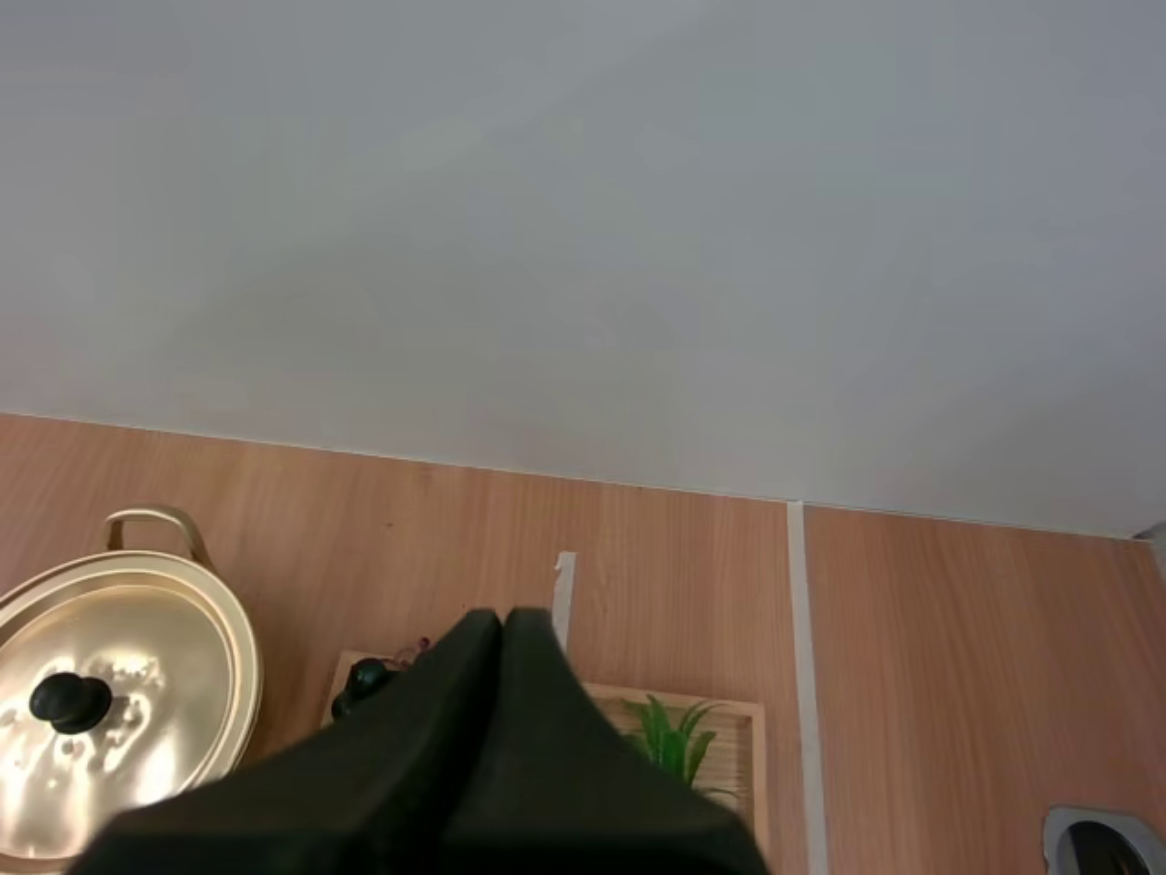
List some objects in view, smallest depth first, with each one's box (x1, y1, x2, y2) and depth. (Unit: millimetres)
gold metal pot: [0, 505, 262, 873], 371 mm
green plant: [625, 696, 716, 786], 379 mm
dark green round object: [346, 658, 392, 700], 402 mm
wooden tray: [322, 651, 769, 853], 428 mm

